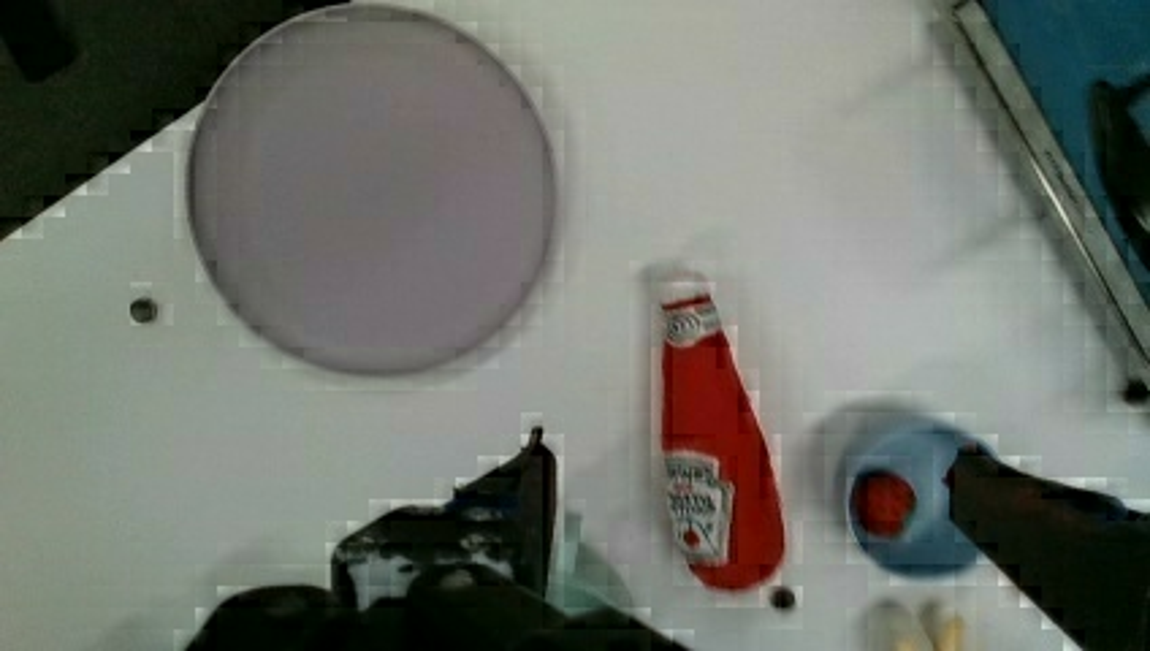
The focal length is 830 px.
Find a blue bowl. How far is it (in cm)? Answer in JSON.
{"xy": [907, 446], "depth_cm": 57.8}
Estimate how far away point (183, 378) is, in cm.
56.8
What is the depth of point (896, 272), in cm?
58.6
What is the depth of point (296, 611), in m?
0.09
